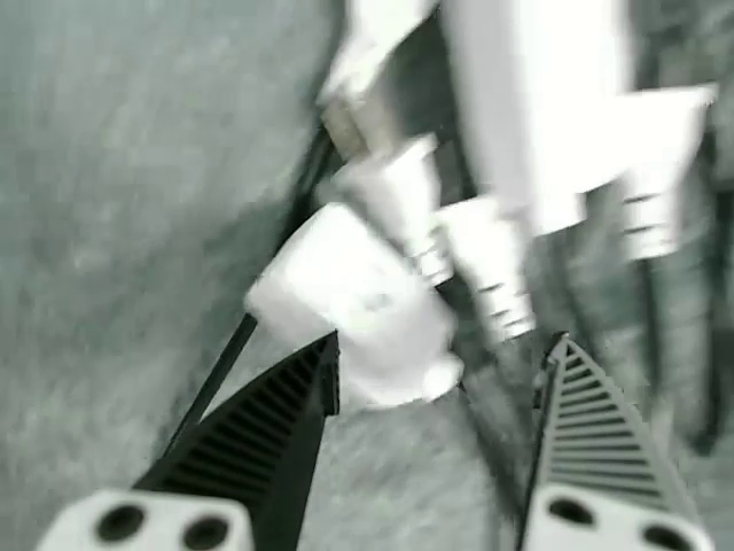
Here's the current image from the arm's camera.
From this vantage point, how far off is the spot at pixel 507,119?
11.0 cm
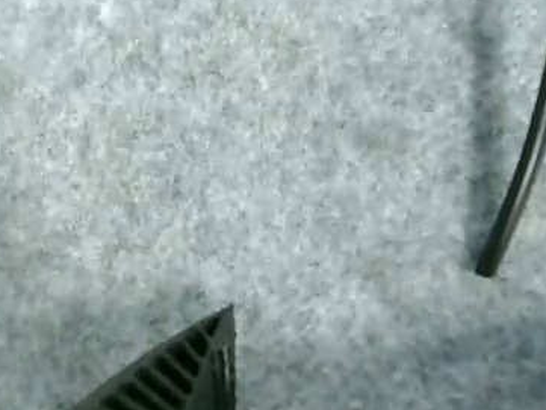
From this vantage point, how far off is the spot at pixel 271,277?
12.9 cm
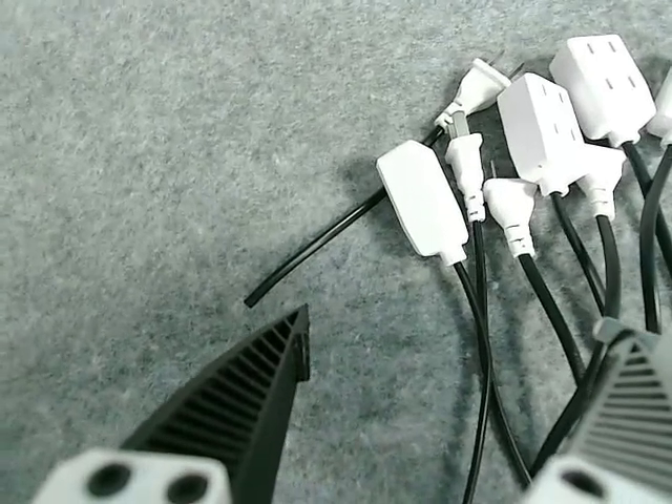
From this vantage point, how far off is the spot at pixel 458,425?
20.1 cm
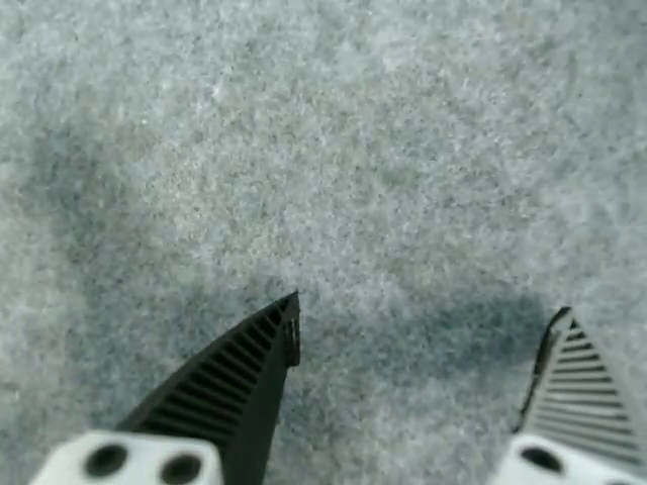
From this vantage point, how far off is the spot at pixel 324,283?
13.0 cm
